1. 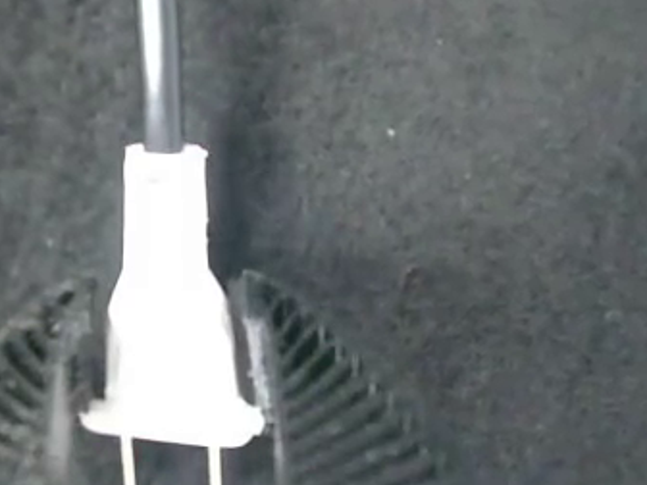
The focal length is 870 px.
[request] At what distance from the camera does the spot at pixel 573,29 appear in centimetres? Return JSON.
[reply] {"result_cm": 13}
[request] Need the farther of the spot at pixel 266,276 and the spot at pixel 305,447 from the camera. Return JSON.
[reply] {"result": "spot at pixel 266,276"}
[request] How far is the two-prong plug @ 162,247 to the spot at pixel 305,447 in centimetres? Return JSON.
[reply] {"result_cm": 3}
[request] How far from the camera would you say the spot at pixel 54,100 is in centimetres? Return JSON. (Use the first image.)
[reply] {"result_cm": 13}
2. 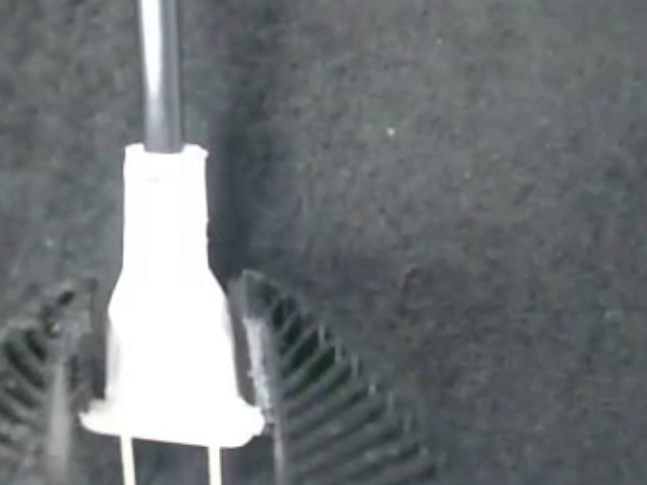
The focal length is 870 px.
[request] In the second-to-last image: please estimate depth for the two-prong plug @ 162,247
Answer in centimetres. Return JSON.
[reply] {"result_cm": 11}
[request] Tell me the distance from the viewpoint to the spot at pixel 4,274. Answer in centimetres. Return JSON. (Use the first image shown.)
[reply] {"result_cm": 13}
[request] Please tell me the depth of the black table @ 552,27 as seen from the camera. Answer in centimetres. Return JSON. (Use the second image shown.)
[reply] {"result_cm": 13}
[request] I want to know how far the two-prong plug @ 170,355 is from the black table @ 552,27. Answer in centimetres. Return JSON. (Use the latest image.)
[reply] {"result_cm": 7}
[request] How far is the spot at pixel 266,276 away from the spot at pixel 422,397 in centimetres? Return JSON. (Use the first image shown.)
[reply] {"result_cm": 3}
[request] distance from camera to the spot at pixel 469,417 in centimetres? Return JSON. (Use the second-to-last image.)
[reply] {"result_cm": 14}
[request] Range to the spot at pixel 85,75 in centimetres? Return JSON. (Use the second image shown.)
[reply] {"result_cm": 13}
